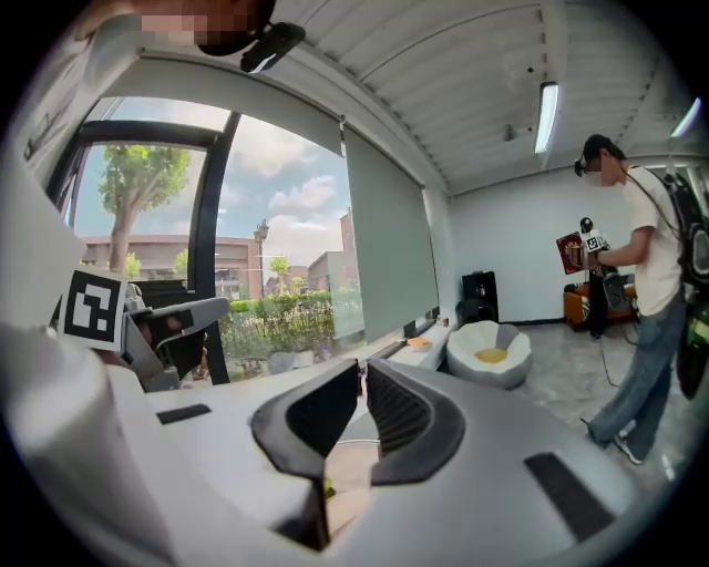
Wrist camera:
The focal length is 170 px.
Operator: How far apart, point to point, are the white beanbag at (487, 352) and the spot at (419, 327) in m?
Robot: 0.89 m.
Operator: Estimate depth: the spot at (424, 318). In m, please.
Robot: 2.40 m.
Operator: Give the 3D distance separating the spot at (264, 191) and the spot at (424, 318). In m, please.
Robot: 2.46 m.
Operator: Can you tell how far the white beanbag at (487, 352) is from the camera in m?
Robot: 1.38 m.
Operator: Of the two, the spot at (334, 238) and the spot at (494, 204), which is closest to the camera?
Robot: The spot at (334, 238).
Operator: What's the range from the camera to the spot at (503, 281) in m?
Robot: 2.50 m.
